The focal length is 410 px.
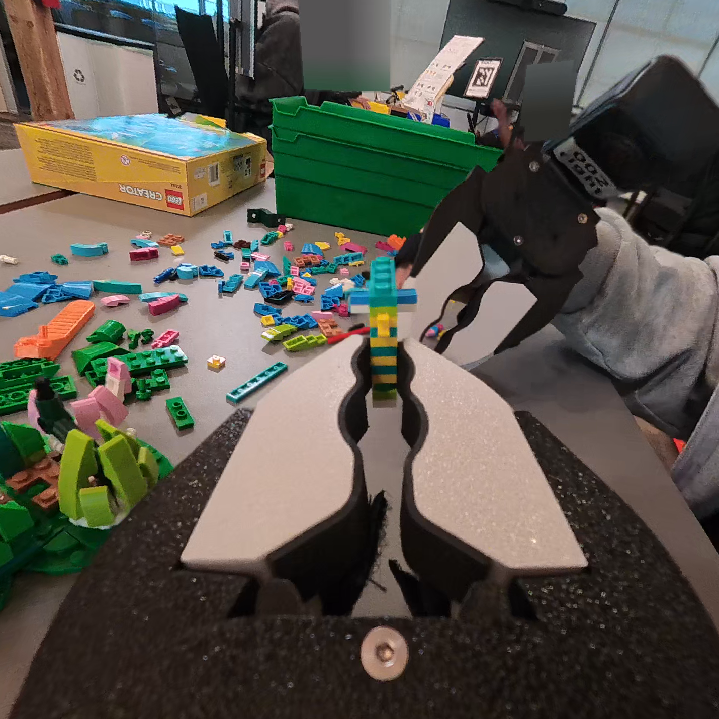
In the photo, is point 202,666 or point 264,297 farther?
point 264,297

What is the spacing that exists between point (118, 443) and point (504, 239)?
206 millimetres

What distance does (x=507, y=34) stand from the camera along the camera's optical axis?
4.716m

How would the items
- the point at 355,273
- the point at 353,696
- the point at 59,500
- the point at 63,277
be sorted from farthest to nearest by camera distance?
the point at 355,273
the point at 63,277
the point at 59,500
the point at 353,696

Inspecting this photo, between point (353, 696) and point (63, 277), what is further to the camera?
point (63, 277)

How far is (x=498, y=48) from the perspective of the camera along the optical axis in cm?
477.8

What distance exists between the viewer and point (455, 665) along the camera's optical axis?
47mm

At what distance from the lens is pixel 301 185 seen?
0.526m

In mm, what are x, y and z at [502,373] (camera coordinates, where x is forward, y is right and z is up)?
(315, 115, -11)

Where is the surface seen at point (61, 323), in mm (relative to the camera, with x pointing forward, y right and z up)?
(271, -189, 23)

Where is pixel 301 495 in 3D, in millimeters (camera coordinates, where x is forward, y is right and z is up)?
(74, -10, -25)

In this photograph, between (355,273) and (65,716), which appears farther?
(355,273)

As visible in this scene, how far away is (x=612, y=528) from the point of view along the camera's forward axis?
0.216ft

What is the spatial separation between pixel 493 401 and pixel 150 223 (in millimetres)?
469

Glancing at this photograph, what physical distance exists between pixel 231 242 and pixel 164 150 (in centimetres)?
15.2

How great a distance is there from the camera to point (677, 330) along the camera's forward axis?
1.046 ft

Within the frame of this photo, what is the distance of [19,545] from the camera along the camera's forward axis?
5.61 inches

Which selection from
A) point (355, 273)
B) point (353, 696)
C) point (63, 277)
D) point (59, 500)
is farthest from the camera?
point (355, 273)

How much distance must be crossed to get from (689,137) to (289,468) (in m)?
0.184

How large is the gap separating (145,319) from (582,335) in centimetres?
34.3

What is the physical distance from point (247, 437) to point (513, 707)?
0.065 metres

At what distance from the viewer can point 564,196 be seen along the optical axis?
22.5 centimetres

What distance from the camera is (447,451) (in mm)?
82
